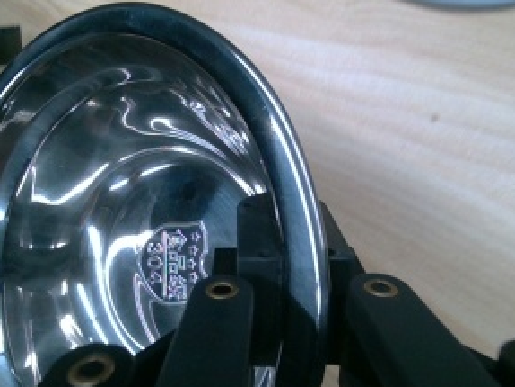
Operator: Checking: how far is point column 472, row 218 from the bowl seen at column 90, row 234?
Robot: About 0.168 metres.
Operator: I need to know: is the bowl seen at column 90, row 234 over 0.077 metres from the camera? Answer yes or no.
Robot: Yes.
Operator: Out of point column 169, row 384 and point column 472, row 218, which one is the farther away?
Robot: That would be point column 472, row 218.
